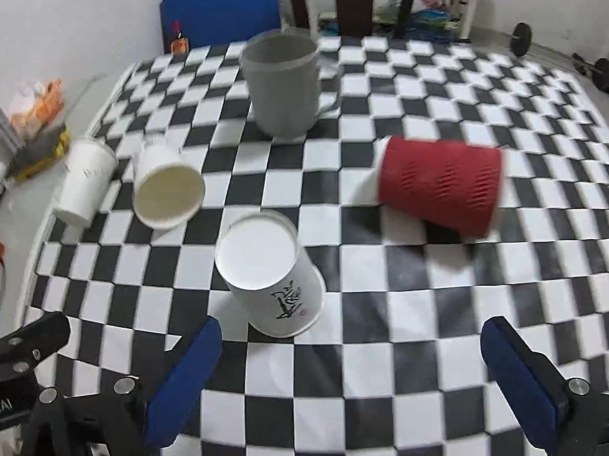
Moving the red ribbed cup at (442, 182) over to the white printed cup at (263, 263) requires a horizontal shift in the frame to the left.
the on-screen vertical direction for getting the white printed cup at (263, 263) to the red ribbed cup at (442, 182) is up
